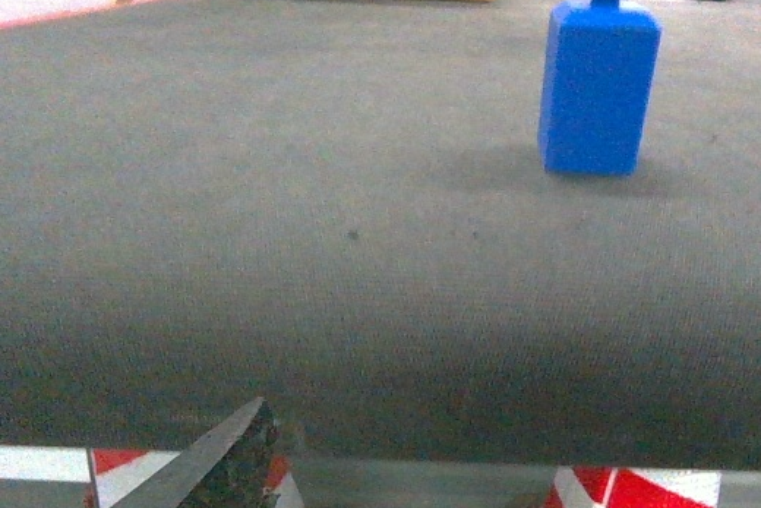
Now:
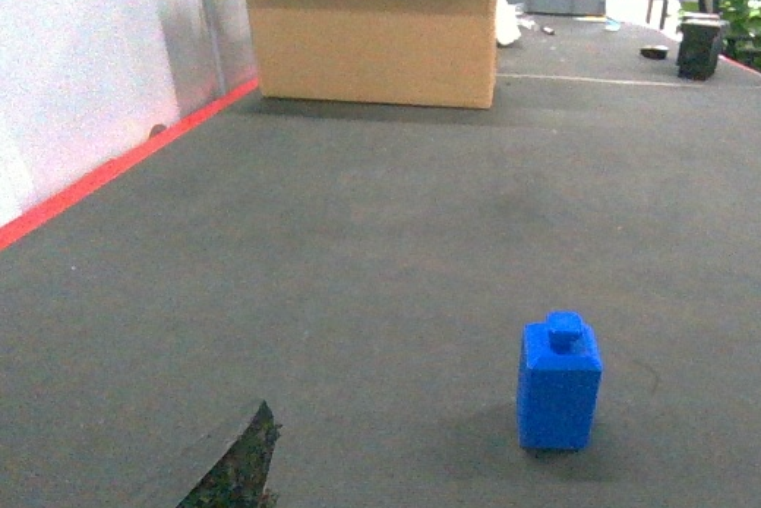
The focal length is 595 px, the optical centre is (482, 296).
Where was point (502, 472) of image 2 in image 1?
[523, 184]
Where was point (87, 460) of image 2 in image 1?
out of view
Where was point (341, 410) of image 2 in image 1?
[311, 142]
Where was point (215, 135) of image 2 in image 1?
[189, 1]
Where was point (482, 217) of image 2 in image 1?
[487, 47]
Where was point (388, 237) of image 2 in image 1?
[379, 54]
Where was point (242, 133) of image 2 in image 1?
[219, 2]
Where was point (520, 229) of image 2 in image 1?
[532, 55]
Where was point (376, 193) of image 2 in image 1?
[367, 33]
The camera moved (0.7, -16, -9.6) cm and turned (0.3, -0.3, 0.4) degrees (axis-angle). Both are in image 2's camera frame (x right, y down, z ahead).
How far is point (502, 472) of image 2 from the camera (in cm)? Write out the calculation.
Same point in image 1: (523, 184)
Lens distortion: small
Without the rotation = (523, 184) rotated by (-0.3, 0.3, -0.4) degrees = (525, 187)
Shift in y = 187 - 472 = -285 px
Pixels from centre = 187 - 296 = -109 px
Depth = (focal length * move down - pixels from centre * move ahead) / shift = (595 * (-16) - (-109) * (-9.6)) / (-285) = (-9520 - 1046.4) / (-285) = -10566.4 / (-285) = 37.1 cm
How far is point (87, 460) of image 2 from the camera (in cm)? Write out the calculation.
Same point in image 1: out of view, so can't triangulate
Depth by eye: about 36.8 cm
